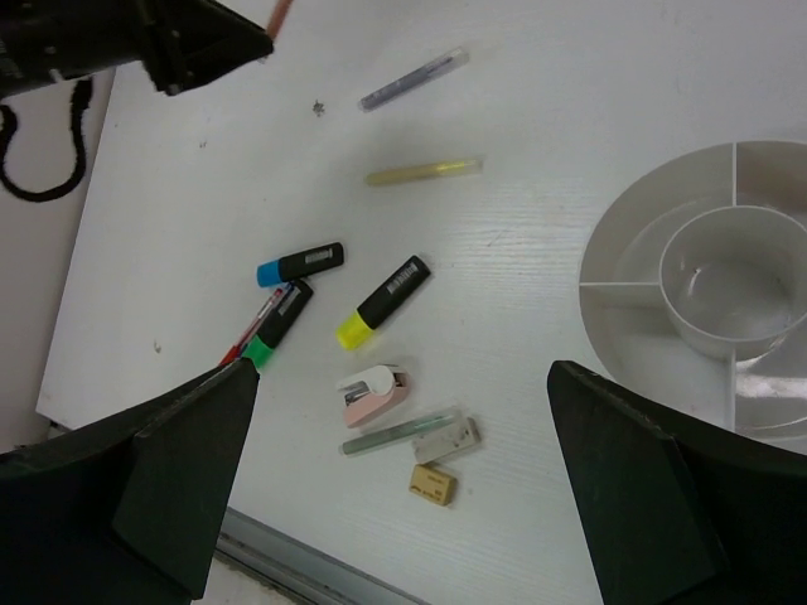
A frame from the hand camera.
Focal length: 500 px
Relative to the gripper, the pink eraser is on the left.
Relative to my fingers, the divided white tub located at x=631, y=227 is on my right.
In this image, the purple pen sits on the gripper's right.
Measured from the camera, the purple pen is 481 mm away.
